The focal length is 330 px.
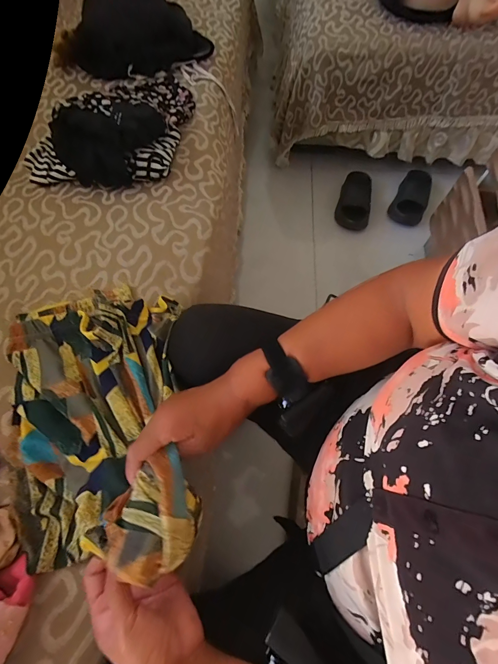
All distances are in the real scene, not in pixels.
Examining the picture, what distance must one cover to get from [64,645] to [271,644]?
220 millimetres

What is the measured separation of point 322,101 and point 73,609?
3.899 ft

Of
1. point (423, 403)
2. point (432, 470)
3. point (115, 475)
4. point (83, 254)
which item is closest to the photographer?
point (432, 470)

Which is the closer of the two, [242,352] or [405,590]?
[405,590]

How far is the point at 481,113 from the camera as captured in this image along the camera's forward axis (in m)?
0.899

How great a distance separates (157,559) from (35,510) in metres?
0.185

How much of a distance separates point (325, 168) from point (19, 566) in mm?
1248

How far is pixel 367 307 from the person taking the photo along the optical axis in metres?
0.340

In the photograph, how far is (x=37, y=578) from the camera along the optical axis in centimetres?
34.5

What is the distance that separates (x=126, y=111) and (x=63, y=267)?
0.954 feet

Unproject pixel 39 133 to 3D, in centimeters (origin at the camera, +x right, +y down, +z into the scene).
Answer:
(-43.8, -41.4, 68.6)

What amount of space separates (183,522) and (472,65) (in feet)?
3.713

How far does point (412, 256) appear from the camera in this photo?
3.375 feet

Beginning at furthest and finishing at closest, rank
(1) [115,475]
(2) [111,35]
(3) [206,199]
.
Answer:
(2) [111,35] > (3) [206,199] > (1) [115,475]

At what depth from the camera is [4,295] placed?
507 mm

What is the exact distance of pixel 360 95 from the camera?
0.902m

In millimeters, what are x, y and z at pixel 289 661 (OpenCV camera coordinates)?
(35, 285, 284)

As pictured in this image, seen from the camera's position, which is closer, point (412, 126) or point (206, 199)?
point (206, 199)

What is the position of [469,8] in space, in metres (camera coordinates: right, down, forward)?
(0.393, -0.575, 0.584)

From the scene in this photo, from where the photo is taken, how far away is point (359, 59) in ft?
2.716

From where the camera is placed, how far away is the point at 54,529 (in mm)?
368

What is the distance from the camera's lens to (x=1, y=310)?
1.609ft
